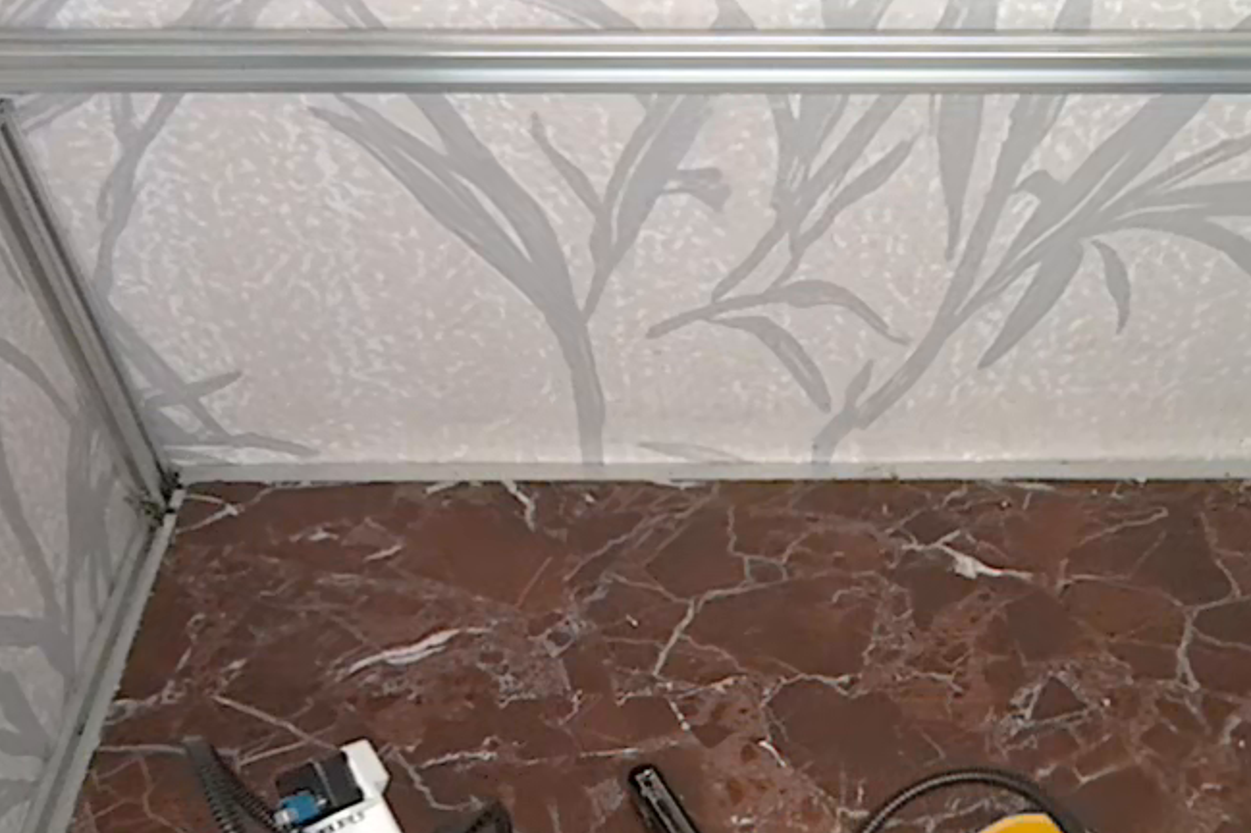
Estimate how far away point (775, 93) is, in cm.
101.0
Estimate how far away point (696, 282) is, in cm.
113.3
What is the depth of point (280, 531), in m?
1.201
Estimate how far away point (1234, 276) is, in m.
1.135
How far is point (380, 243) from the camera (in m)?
1.101
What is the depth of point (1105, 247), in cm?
111.2
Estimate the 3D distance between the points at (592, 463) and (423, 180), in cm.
31.1
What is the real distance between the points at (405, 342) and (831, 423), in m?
0.369
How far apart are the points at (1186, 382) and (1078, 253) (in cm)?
17.4
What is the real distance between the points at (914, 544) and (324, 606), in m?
0.487
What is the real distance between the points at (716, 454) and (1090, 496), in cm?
33.0
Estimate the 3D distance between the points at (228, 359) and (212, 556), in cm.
16.4
